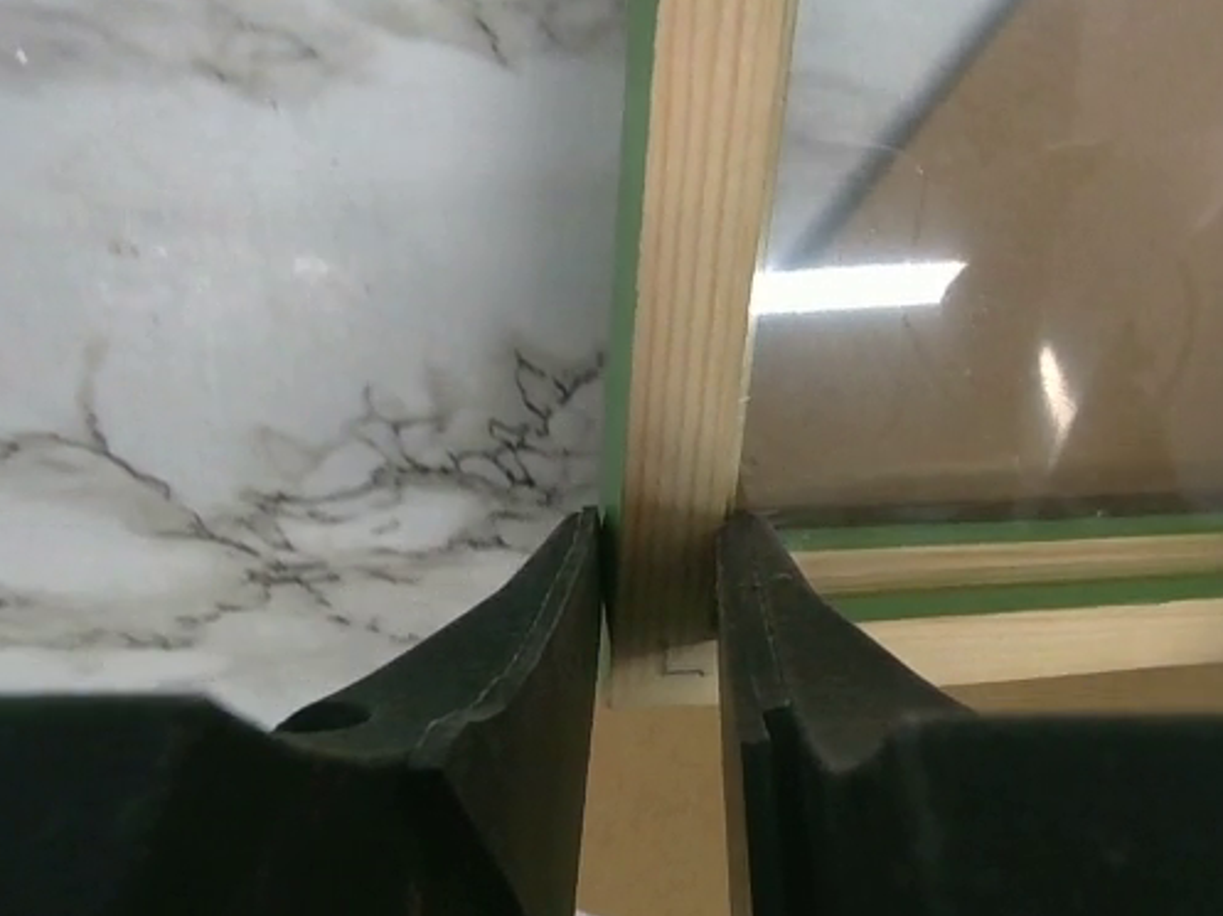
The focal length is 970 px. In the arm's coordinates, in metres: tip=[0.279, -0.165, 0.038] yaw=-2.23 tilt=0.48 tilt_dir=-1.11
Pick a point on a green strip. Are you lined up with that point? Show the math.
Green strip: at (963, 602)
Spot straight below the gripper: (669, 539)
Error right in the picture ≈ 0.052 m
Error up in the picture ≈ -0.020 m
Picture right, in the arm's axes = (cos(yaw), sin(yaw)) = (cos(-2.23), sin(-2.23)) = (-0.612, -0.790)
Picture up, in the arm's axes = (-sin(yaw), cos(yaw)) = (0.790, -0.612)
Move = error right × picture right + error up × picture up = 0.052 × (-0.612, -0.790) + (-0.020) × (0.790, -0.612) = (-0.048, -0.029) m
Target = tip + move = (0.279, -0.165) + (-0.048, -0.029) = (0.231, -0.194) m
Distance to move = √((-0.048)² + (-0.029)²) = 0.056 m
Lined up (within 0.02 m)? 0.056 ≥ 0.02, so no
